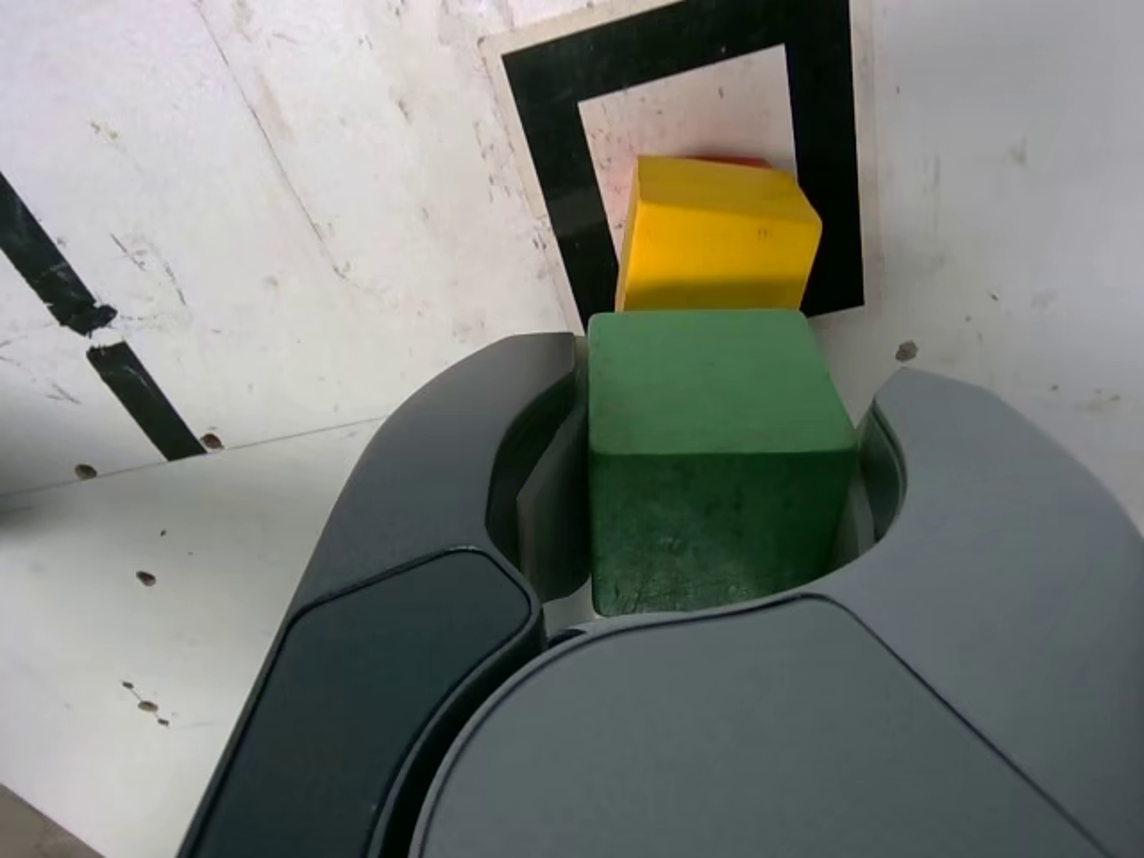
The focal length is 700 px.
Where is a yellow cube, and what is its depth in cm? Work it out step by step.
Pixel: (715, 238)
Opposite edges: (626, 233), (821, 233)
Apparent size = 821 - 626 = 195 px
Physical size: about 4.1 cm
Depth = focal length * physical size / apparent size = 700 * 4.1 / 195 = 14.7 cm
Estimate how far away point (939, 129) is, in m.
0.21
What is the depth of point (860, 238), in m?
0.23
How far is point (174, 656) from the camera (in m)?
0.38
